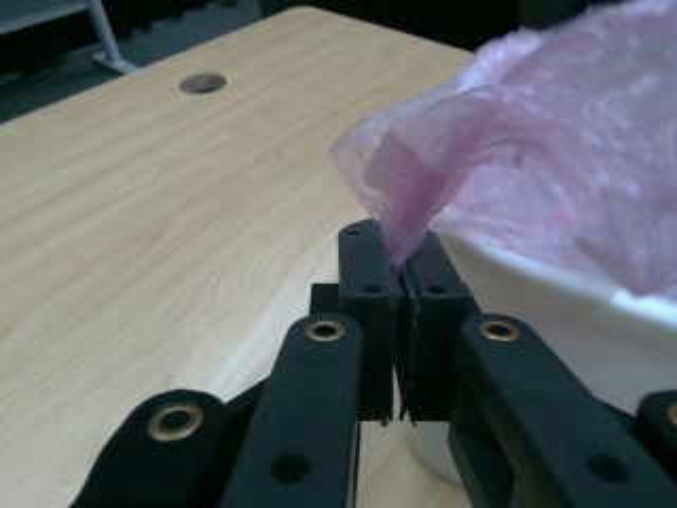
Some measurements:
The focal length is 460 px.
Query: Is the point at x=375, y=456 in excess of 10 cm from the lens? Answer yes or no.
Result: yes
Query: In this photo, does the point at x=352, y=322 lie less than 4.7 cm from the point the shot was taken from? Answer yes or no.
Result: no
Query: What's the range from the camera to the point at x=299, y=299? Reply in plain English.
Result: Around 28.4 cm.
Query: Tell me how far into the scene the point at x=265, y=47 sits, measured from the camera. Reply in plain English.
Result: It's 55.3 cm away.
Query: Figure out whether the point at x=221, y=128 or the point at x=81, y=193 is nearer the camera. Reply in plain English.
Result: The nearer one is the point at x=81, y=193.
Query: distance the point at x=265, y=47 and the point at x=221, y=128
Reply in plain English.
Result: They're about 18.6 cm apart.
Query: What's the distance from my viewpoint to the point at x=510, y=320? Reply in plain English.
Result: Looks like 7.9 cm.
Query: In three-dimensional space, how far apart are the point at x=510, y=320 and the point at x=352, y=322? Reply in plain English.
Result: I get 2.8 cm.
